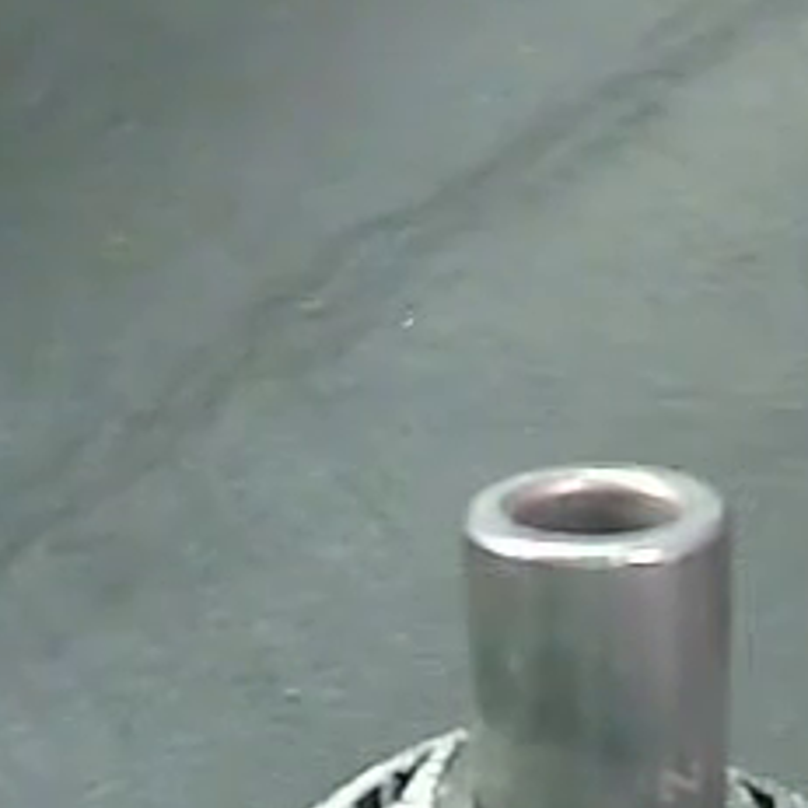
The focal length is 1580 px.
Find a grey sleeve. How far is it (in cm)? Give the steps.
Location: (596, 652)
Opposite edges: (473, 734), (725, 734)
Size in the image = 725 - 473 = 252 px
Real size ≈ 1.9 cm
Depth = focal length * real size / size in the image = 1580 * 1.9 / 252 = 11.9 cm
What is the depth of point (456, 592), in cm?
25.5
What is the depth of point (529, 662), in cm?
11.3
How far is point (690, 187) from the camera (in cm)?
29.5
